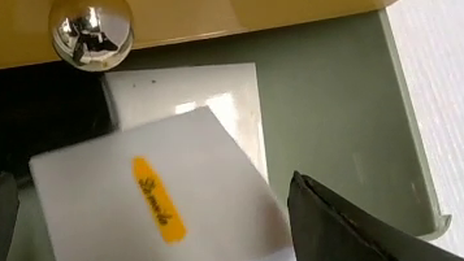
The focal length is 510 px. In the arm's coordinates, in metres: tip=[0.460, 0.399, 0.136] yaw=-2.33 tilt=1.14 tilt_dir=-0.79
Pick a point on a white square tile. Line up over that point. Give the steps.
White square tile: pixel (160, 220)
Going straight down, the gripper lands at: (149, 195)
Error right in the image ≈ 0.003 m
Error up in the image ≈ -0.008 m
Image right, in the arm's axes = (cos(yaw), sin(yaw)) = (cos(-2.33), sin(-2.33)) = (-0.688, -0.725)
Image up, in the arm's axes = (-sin(yaw), cos(yaw)) = (0.725, -0.688)
Move = error right × image right + error up × image up = 0.003 × (-0.688, -0.725) + (-0.008) × (0.725, -0.688) = (-0.008, 0.003) m
Target = tip + move = (0.460, 0.399) + (-0.008, 0.003) = (0.452, 0.402) m
Length of the move = √((-0.008)² + 0.003²) = 0.009 m
Lined up before moving (within 0.02 m)? 0.009 < 0.02, so yes
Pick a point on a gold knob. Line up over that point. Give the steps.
Gold knob: pixel (90, 25)
Going straight down, the gripper lands at: (149, 195)
Error right in the image ≈ -0.017 m
Error up in the image ≈ 0.037 m
Image right, in the arm's axes = (cos(yaw), sin(yaw)) = (cos(-2.33), sin(-2.33)) = (-0.688, -0.725)
Image up, in the arm's axes = (-sin(yaw), cos(yaw)) = (0.725, -0.688)
Move = error right × image right + error up × image up = -0.017 × (-0.688, -0.725) + 0.037 × (0.725, -0.688) = (0.039, -0.013) m
Target = tip + move = (0.460, 0.399) + (0.039, -0.013) = (0.499, 0.386) m
Length of the move = √(0.039² + (-0.013)²) = 0.041 m
Lined up before moving (within 0.02 m)? 0.041 ≥ 0.02, so no
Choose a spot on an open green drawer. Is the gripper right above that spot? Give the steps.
Open green drawer: pixel (348, 109)
Going straight down, the gripper lands at: (149, 195)
Error right in the image ≈ 0.074 m
Error up in the image ≈ 0.034 m
Image right, in the arm's axes = (cos(yaw), sin(yaw)) = (cos(-2.33), sin(-2.33)) = (-0.688, -0.725)
Image up, in the arm's axes = (-sin(yaw), cos(yaw)) = (0.725, -0.688)
Move = error right × image right + error up × image up = 0.074 × (-0.688, -0.725) + 0.034 × (0.725, -0.688) = (-0.026, -0.077) m
Target = tip + move = (0.460, 0.399) + (-0.026, -0.077) = (0.434, 0.322) m
Length of the move = √((-0.026)² + (-0.077)²) = 0.081 m
Lined up (within 0.02 m)? 0.081 ≥ 0.02, so no
